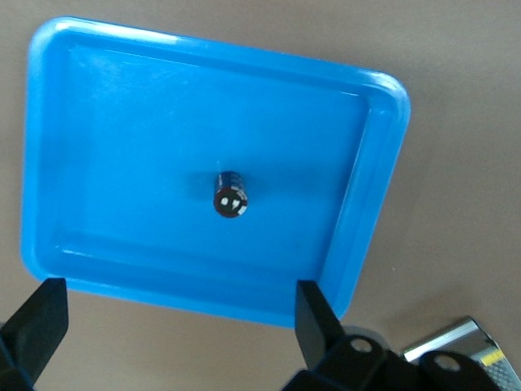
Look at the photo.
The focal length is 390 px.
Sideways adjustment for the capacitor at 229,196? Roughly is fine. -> Right by 3 centimetres.
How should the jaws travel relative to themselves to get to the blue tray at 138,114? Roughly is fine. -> Left by 5 centimetres, up by 8 centimetres, forward by 22 centimetres.
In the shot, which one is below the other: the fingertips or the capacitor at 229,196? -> The fingertips.
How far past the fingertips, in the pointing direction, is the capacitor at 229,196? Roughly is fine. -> Roughly 18 centimetres.
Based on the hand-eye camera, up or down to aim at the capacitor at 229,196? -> Up.
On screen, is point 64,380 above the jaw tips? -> No.
